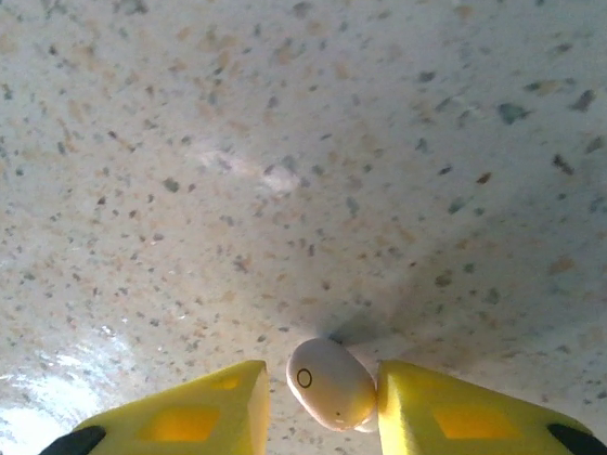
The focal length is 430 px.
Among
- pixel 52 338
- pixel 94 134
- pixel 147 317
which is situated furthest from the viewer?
pixel 52 338

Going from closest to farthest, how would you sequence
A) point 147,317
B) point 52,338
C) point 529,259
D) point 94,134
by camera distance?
point 529,259
point 94,134
point 147,317
point 52,338

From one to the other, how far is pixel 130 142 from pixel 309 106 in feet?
0.143

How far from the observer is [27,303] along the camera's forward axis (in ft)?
0.462

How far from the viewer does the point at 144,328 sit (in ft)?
0.410

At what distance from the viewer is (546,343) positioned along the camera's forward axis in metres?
0.082

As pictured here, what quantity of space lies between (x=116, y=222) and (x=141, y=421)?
5.7cm

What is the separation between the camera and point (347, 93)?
7.4 centimetres

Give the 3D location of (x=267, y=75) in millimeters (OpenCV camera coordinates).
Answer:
(-7, -28, 77)

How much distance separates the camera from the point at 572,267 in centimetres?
7.4

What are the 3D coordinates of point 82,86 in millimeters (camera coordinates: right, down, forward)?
(-48, -31, 92)

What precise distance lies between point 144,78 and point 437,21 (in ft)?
0.188

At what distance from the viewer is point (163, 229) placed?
0.104 m

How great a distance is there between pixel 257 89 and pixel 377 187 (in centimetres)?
2.9

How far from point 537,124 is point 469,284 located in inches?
1.28

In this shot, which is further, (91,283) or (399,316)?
(91,283)

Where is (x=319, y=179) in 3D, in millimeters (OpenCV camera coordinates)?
(3, -9, 83)

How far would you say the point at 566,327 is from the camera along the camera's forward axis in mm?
79

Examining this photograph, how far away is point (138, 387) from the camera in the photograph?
0.463 feet

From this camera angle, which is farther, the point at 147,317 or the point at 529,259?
the point at 147,317

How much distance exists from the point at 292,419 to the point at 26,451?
0.156 meters

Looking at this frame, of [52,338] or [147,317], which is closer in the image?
[147,317]

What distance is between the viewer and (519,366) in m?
0.087
